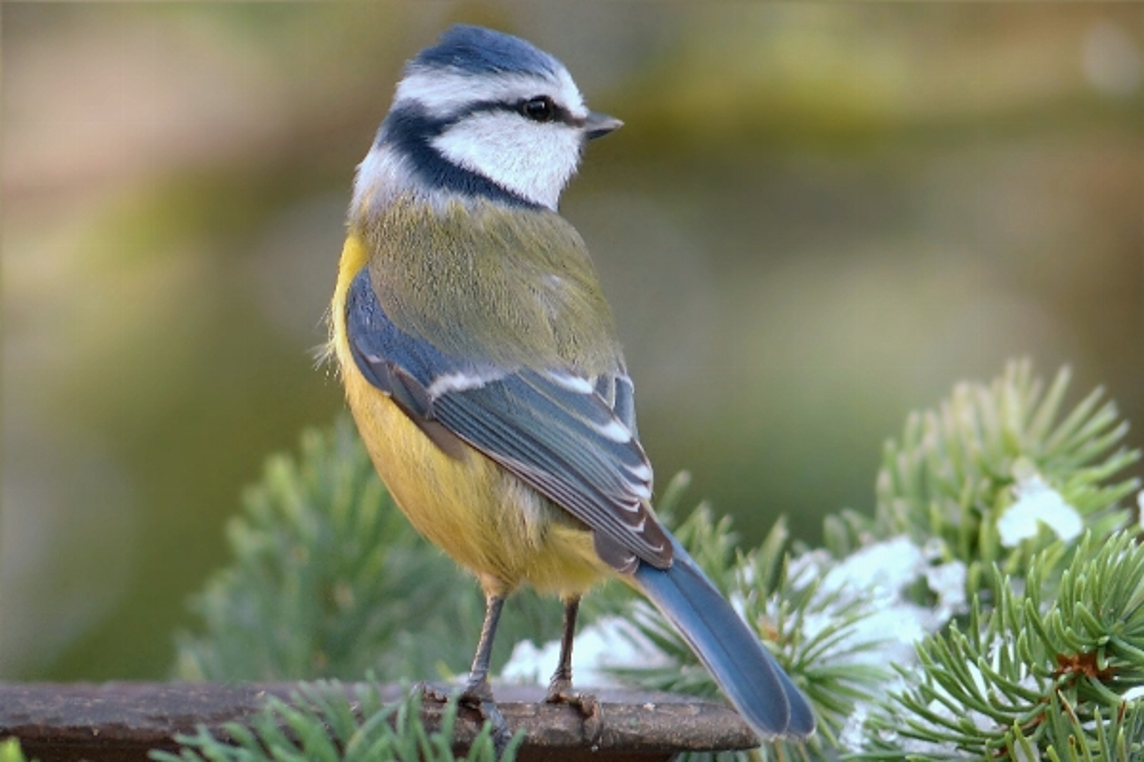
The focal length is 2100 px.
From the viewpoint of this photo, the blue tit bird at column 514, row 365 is 29.2 centimetres away.
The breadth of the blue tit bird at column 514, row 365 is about 3.8 centimetres.
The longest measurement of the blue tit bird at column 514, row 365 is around 10.6 centimetres.
